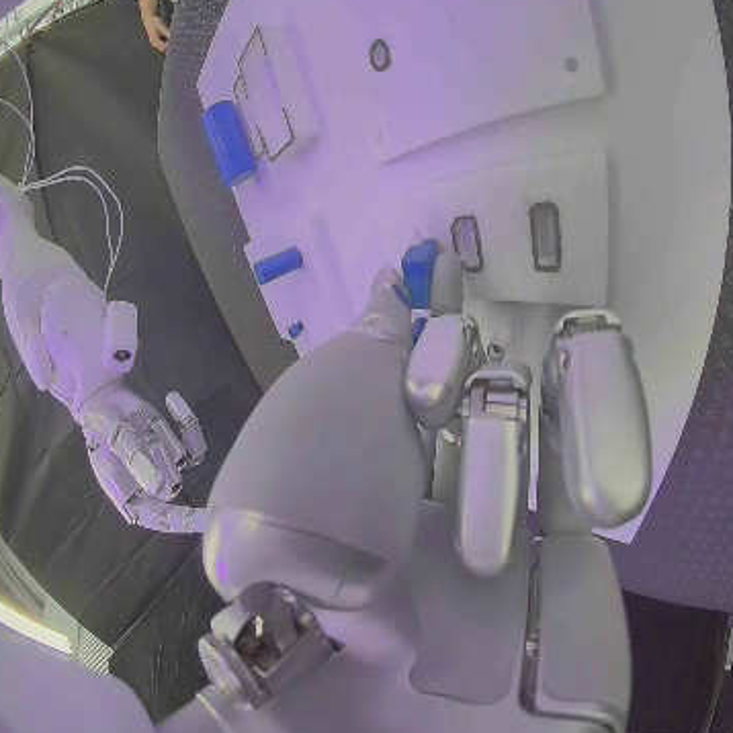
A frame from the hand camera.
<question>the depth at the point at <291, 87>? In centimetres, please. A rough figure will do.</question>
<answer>Roughly 13 cm from the viewpoint.</answer>
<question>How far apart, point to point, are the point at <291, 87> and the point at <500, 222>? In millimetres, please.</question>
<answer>Somewhere around 137 mm.</answer>
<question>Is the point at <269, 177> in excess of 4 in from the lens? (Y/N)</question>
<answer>Y</answer>
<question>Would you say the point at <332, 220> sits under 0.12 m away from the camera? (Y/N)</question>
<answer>N</answer>
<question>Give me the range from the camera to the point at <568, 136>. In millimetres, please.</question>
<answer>Depth: 69 mm.</answer>
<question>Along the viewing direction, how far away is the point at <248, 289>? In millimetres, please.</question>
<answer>That's 394 mm.</answer>
